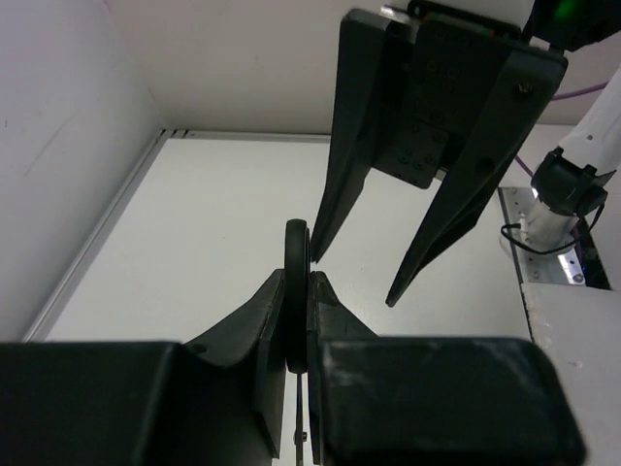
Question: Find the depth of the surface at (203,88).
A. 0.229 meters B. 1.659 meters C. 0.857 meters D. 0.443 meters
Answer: C

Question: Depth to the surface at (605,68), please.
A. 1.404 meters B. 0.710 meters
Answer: B

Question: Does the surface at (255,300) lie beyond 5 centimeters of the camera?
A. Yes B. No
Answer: A

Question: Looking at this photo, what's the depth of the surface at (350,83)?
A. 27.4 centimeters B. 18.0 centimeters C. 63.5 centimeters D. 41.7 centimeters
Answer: B

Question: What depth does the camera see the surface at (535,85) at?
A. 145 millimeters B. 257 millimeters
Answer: A

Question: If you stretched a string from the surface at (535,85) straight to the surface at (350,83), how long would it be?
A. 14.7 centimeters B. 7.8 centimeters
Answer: B

